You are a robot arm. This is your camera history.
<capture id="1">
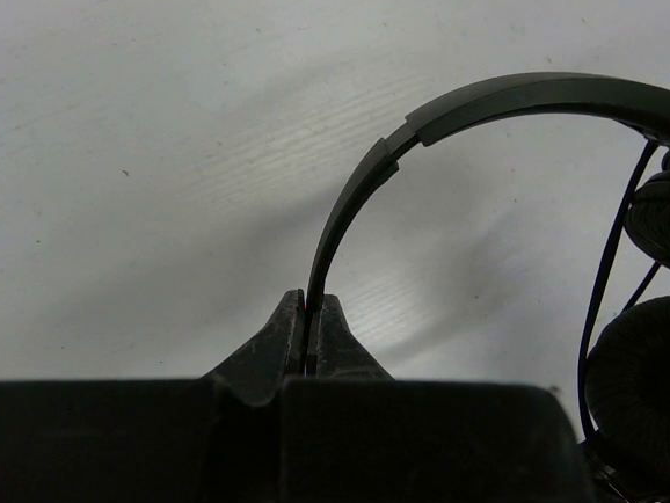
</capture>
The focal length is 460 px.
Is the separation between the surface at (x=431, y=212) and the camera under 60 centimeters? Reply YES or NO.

YES

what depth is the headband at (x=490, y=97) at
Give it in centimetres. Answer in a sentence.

The depth is 10.4 centimeters.

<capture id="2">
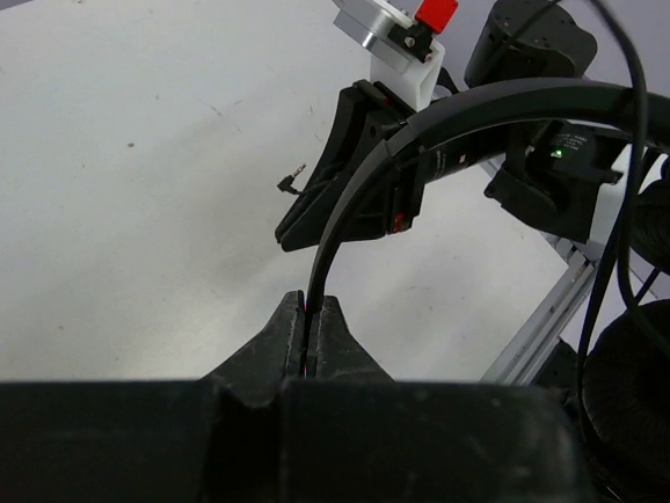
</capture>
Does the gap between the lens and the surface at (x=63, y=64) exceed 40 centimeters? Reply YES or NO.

YES

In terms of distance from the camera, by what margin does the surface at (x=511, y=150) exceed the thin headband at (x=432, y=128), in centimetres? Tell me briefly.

About 22.1 centimeters.

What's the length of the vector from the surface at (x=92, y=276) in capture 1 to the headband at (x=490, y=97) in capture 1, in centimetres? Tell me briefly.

Straight line: 21.5 centimeters.

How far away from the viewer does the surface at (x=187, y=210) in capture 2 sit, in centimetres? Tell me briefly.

51.2 centimeters.

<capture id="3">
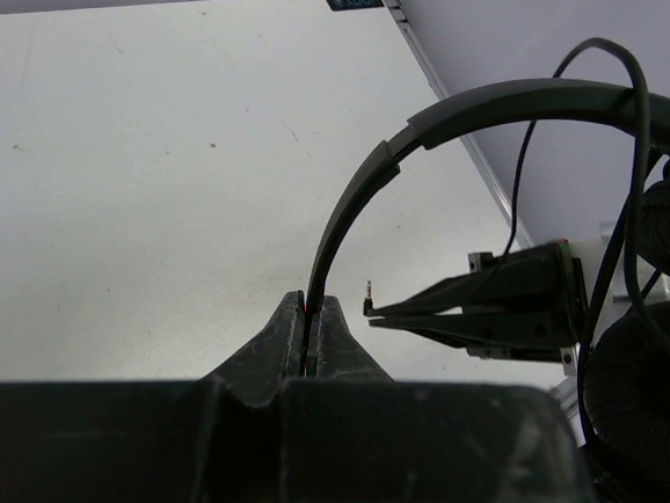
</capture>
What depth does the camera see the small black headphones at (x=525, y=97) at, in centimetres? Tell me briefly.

10.2 centimeters, roughly.

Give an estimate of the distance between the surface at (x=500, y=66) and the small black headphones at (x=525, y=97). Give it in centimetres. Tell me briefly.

~69.7 centimeters

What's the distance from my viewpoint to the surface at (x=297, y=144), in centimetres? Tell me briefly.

61.2 centimeters, roughly.

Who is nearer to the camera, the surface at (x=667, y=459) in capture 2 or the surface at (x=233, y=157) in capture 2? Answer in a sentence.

The surface at (x=667, y=459) in capture 2 is in front.

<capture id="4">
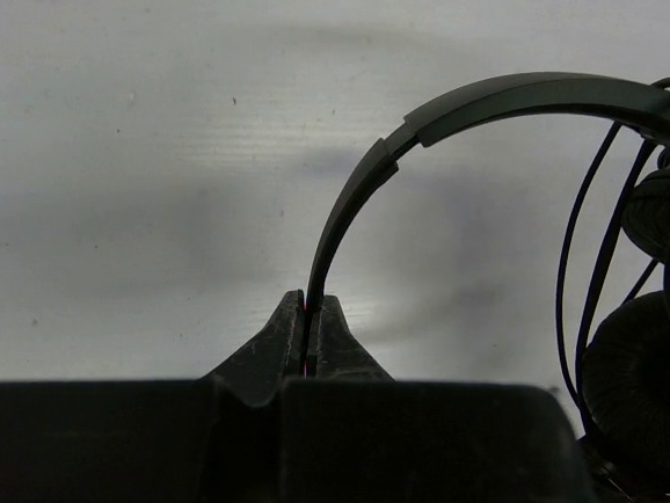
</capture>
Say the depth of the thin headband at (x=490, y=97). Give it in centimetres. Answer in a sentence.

Its depth is about 10.3 centimeters.

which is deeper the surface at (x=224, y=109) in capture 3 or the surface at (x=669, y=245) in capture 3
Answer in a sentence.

That's the surface at (x=224, y=109) in capture 3.

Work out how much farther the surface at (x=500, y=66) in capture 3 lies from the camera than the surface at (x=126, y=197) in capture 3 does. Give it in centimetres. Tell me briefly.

By about 21.0 centimeters.

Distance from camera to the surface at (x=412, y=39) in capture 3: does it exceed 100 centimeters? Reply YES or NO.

NO

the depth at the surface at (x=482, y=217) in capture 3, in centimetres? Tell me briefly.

69.9 centimeters.

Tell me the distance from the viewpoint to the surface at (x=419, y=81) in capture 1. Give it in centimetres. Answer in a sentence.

The depth is 24.9 centimeters.

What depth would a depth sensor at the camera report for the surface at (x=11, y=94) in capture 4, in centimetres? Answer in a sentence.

I'd estimate 20.3 centimeters.

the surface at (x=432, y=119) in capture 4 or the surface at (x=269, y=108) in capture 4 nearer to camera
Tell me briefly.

Closer: the surface at (x=432, y=119) in capture 4

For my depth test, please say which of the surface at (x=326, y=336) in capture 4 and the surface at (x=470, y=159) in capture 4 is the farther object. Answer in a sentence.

It's the surface at (x=470, y=159) in capture 4.

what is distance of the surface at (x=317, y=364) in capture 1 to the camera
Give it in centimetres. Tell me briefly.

Depth: 8.8 centimeters.

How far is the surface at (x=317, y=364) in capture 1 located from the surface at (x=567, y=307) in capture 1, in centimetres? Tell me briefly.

Around 23.7 centimeters, point to point.

